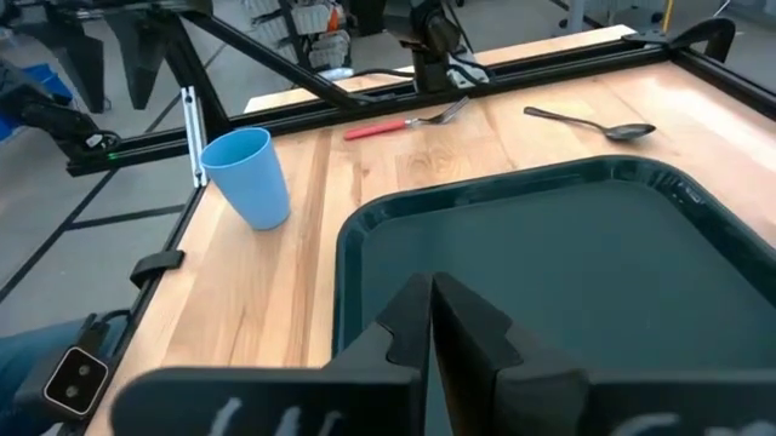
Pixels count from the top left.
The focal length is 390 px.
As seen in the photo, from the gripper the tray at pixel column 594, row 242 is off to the right.
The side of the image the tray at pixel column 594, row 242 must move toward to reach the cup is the left.
